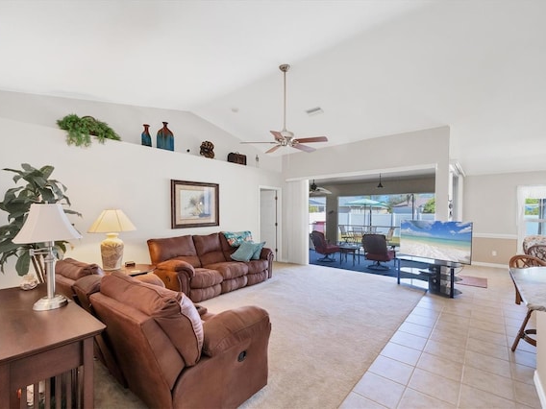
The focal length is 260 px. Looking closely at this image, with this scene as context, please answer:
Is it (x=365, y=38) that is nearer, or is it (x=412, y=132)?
(x=365, y=38)

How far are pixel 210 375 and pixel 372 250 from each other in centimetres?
504

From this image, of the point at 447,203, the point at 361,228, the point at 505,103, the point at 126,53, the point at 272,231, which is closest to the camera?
the point at 126,53

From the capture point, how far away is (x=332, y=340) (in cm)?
274

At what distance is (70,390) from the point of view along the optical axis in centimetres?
156

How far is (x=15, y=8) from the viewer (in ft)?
6.38

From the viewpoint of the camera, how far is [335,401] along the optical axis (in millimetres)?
1869

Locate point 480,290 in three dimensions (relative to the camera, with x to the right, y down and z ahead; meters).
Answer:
(3.51, 1.46, 4.34)

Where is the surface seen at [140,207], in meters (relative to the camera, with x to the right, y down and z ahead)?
(-2.15, 0.05, 4.27)

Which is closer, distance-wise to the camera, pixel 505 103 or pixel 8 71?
pixel 8 71

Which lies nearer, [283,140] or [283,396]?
[283,396]

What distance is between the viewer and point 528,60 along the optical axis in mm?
2690

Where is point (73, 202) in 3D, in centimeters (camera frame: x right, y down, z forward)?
(-269, -3, 355)

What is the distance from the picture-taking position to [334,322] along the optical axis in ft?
10.4

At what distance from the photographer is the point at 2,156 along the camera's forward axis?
3.07m

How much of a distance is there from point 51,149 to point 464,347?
5305 millimetres

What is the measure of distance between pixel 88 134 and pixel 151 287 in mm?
3118

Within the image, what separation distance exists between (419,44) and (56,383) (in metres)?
4.15

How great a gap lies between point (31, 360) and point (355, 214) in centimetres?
939

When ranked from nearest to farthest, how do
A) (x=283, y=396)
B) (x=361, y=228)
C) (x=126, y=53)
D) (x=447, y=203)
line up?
(x=283, y=396)
(x=126, y=53)
(x=447, y=203)
(x=361, y=228)

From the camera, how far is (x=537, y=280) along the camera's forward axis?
7.23 ft

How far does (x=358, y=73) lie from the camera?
359 centimetres

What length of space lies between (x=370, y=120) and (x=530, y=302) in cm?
369
